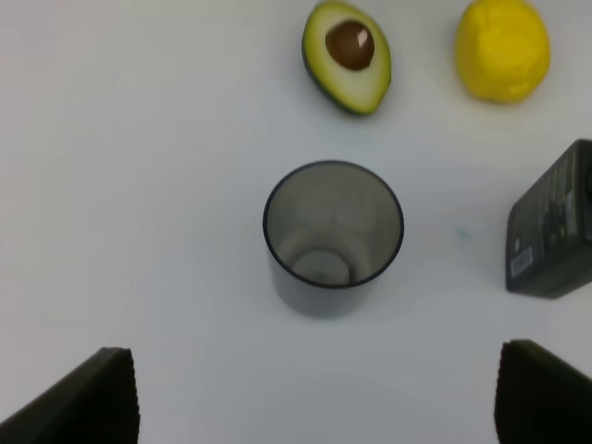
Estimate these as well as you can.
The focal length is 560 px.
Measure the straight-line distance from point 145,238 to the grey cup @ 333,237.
Roughly 12.5 centimeters.
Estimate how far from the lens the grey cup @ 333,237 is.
Maybe 35.5 centimeters.
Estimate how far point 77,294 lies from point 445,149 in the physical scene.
Close to 27.1 centimeters.
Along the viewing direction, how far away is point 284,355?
35.0 centimeters from the camera.
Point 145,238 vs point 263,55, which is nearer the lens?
Should be point 145,238.
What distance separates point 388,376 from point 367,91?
That's roughly 19.3 centimeters.
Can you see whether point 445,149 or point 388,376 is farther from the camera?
It's point 445,149.
